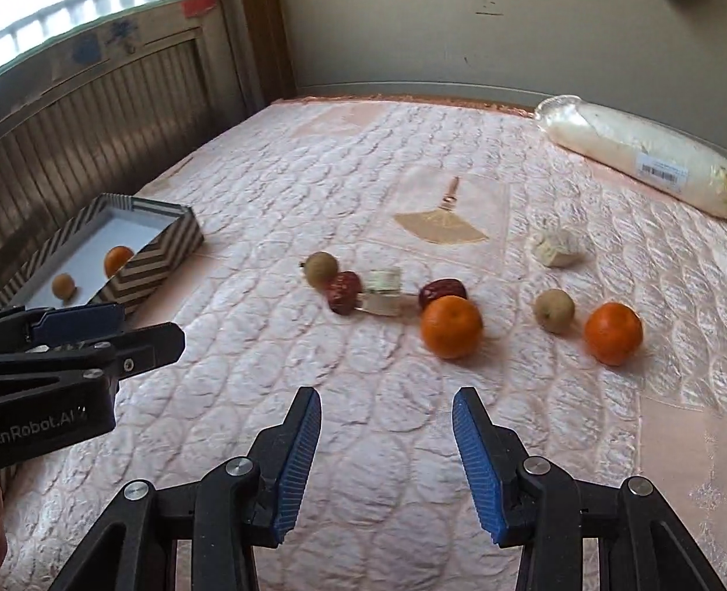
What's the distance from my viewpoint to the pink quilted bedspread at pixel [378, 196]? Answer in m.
0.307
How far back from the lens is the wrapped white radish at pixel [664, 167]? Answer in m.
0.250
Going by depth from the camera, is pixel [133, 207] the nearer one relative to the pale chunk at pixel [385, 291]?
no
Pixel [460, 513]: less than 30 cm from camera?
yes
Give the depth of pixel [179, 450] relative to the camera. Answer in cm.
16.0
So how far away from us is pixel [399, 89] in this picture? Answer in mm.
691
